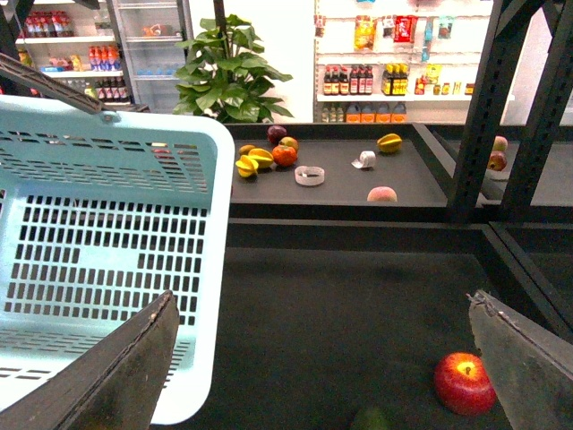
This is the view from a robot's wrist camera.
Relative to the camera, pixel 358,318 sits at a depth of 66.0 centimeters.
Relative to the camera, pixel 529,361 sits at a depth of 7.6 centimeters.
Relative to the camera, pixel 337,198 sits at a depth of 107.1 centimeters.
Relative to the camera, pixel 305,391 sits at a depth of 53.9 centimeters.
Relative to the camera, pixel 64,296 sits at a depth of 48.8 centimeters.
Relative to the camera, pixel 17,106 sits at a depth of 32.2 centimeters.
